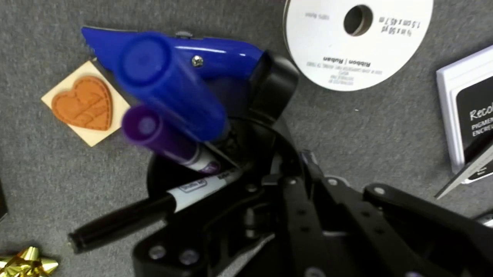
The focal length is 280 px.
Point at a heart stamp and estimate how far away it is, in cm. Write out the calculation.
Location: (81, 105)
Endpoints: (53, 97), (112, 105)
Span in pixels = √((112 - 53)² + (105 - 97)²) = 60 px
True span ≈ 4.4 cm
Depth = focal length × true span / span in pixels = 280 × 4.4 / 60 = 20.5 cm
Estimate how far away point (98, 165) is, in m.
0.264
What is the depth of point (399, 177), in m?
0.284
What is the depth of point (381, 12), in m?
0.193
